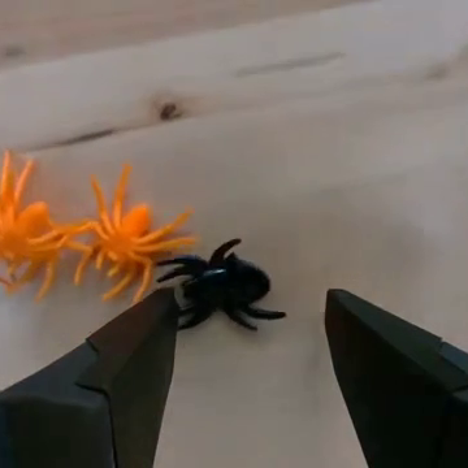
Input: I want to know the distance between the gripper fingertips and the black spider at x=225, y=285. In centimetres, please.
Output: 1.1 centimetres.
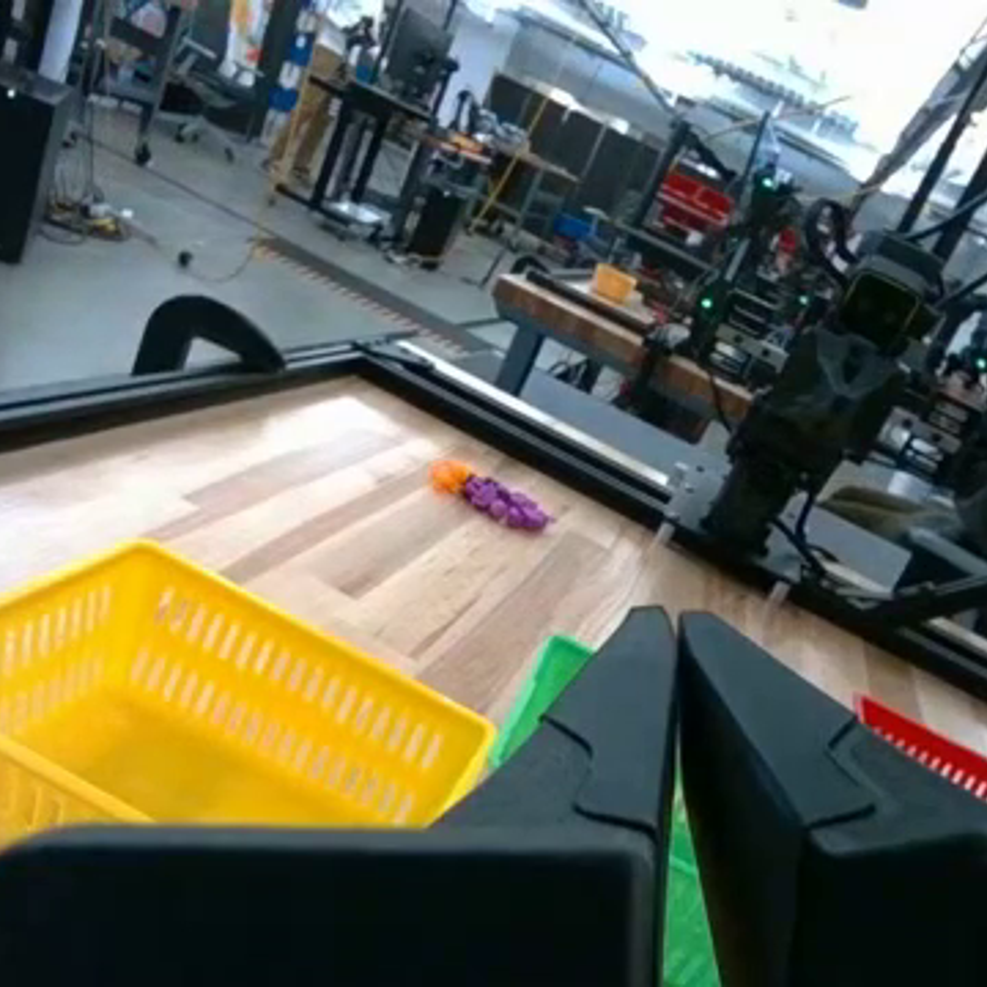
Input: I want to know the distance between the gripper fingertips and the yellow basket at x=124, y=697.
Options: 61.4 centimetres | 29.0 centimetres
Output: 29.0 centimetres
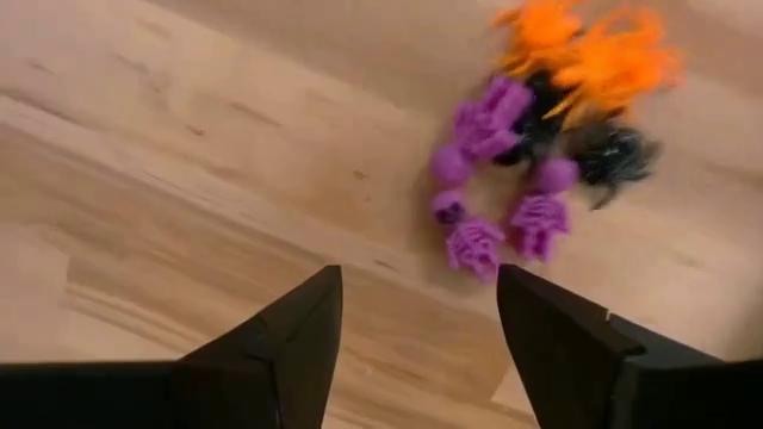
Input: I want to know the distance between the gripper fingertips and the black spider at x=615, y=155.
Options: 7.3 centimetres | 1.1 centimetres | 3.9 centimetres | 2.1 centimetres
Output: 7.3 centimetres
